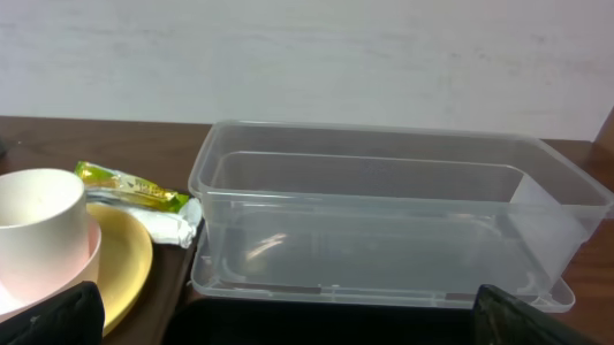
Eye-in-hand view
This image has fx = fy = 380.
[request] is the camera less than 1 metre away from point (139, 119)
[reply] yep
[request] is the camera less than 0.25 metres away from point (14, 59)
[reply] nope
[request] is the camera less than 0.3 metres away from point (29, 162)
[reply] nope
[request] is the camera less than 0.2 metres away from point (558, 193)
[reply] nope
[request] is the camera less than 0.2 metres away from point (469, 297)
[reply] nope
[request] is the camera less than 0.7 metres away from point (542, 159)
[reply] yep
